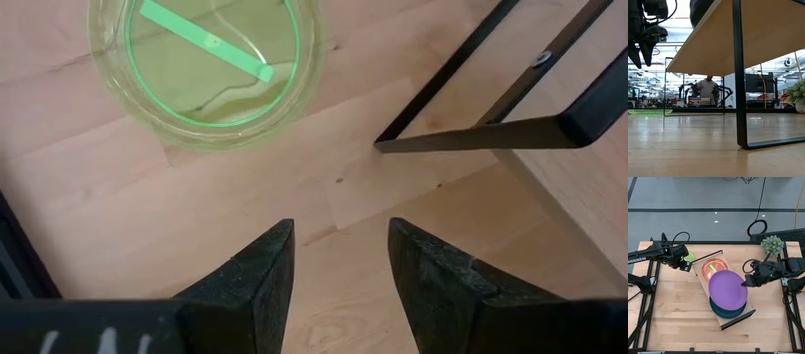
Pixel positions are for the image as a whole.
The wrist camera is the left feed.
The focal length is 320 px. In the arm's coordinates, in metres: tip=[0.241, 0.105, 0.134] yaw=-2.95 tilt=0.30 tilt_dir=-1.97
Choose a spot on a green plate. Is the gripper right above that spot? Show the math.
Green plate: pixel (207, 59)
Spot straight below the gripper: (299, 187)
Error right in the picture ≈ -0.066 m
Error up in the picture ≈ 0.094 m
Picture right, in the arm's axes = (cos(yaw), sin(yaw)) = (cos(-2.95), sin(-2.95)) = (-0.982, -0.190)
Picture up, in the arm's axes = (-sin(yaw), cos(yaw)) = (0.190, -0.982)
Move = error right × picture right + error up × picture up = -0.066 × (-0.982, -0.190) + 0.094 × (0.190, -0.982) = (0.083, -0.080) m
Target = tip + move = (0.241, 0.105) + (0.083, -0.080) = (0.324, 0.025) m
Distance to move = √(0.083² + (-0.080)²) = 0.115 m
Lined up (within 0.02 m)? 0.115 ≥ 0.02, so no
